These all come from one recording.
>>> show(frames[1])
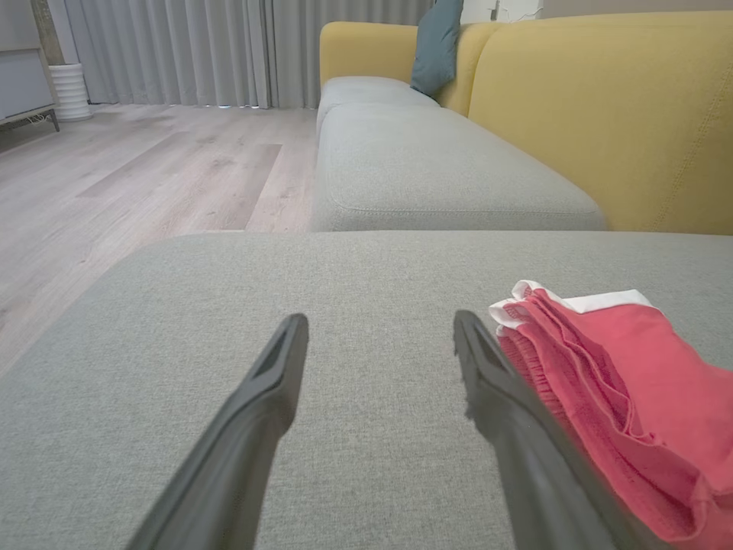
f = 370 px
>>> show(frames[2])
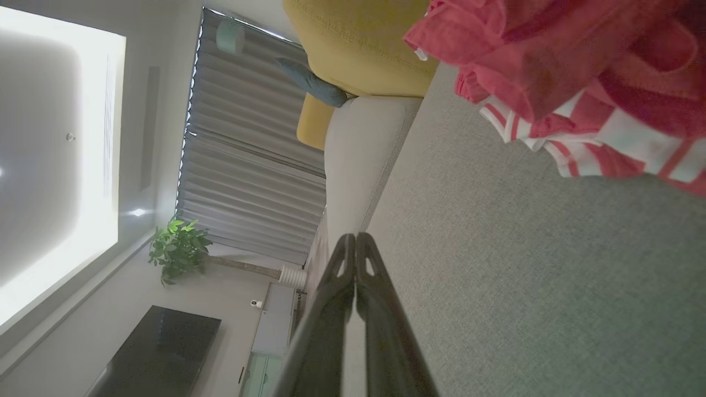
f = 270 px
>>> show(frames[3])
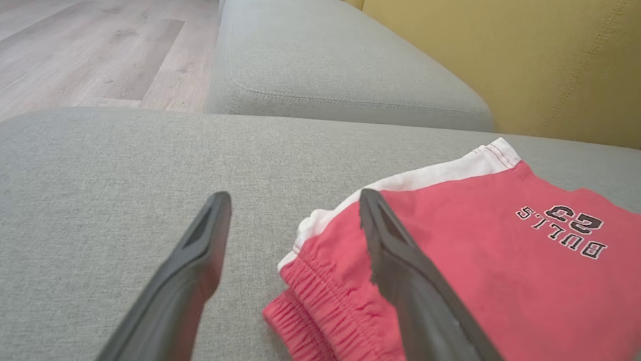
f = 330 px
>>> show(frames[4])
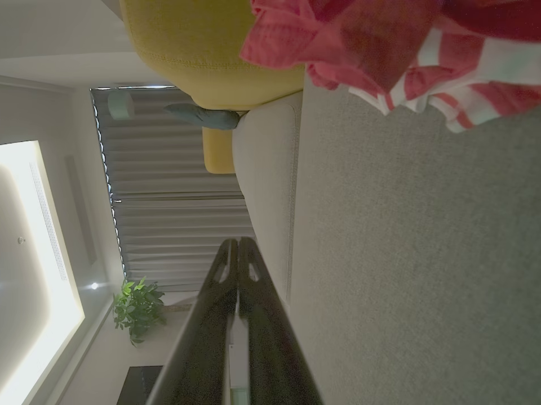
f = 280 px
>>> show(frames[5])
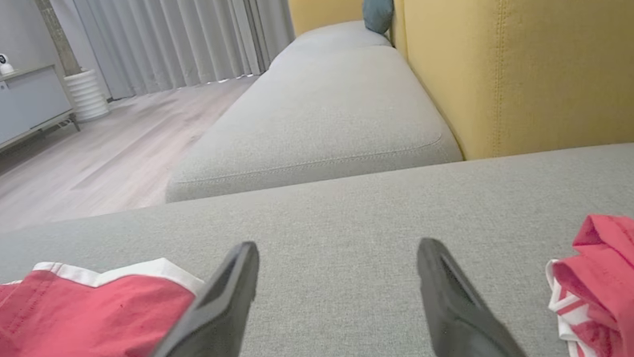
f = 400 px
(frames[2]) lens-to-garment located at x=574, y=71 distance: 10.0 cm
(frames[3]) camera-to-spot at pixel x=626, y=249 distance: 24.5 cm
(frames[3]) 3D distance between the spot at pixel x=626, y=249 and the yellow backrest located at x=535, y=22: 57.9 cm
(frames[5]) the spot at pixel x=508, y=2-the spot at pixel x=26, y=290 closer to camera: the spot at pixel x=26, y=290
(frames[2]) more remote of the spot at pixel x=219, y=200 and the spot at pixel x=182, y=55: the spot at pixel x=219, y=200
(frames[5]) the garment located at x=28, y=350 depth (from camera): 25.6 cm
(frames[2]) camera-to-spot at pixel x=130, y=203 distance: 340.0 cm
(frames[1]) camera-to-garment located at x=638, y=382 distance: 21.0 cm
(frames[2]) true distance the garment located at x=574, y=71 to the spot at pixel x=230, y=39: 351.6 cm
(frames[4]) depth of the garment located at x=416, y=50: 10.2 cm
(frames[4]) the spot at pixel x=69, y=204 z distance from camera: 322.2 cm
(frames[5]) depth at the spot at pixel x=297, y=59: 162.2 cm
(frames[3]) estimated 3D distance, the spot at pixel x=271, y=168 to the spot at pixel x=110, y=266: 14.9 cm
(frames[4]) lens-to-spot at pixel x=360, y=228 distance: 23.1 cm
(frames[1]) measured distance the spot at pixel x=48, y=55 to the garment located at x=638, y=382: 372.3 cm
